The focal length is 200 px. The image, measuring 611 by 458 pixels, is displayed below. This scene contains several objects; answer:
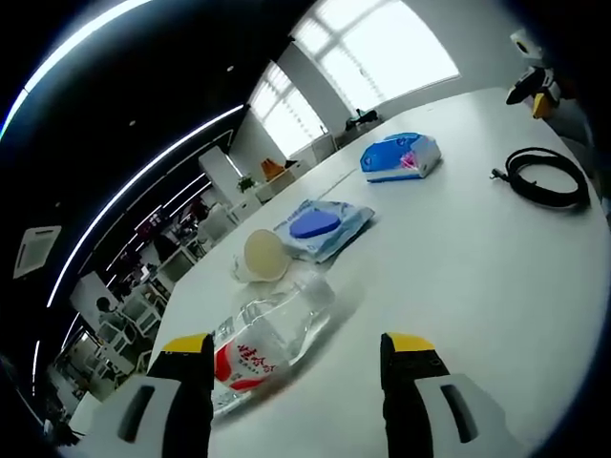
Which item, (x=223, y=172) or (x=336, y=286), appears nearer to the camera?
(x=336, y=286)

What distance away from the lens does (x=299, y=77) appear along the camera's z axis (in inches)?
97.01

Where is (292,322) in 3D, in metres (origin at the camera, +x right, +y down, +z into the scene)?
(-0.007, 0.063, 0.149)

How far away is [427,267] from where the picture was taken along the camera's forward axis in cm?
14.9

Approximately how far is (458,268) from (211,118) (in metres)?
4.736

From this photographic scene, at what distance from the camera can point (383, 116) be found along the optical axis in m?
2.096

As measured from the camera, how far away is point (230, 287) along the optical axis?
0.382 meters

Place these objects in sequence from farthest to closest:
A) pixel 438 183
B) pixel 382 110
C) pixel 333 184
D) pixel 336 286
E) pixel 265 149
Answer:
1. pixel 265 149
2. pixel 382 110
3. pixel 333 184
4. pixel 438 183
5. pixel 336 286

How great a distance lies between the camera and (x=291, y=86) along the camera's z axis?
2.758 m

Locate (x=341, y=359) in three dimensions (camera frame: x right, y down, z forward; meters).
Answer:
(0.030, 0.087, 0.131)

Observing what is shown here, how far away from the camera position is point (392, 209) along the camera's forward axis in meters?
0.260

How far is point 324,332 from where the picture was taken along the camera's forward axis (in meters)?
0.164

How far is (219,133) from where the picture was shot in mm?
4272

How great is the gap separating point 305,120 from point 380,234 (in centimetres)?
366.4

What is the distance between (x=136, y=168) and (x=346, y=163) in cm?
420.9

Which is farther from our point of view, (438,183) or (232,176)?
(232,176)

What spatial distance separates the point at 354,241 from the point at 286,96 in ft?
12.704
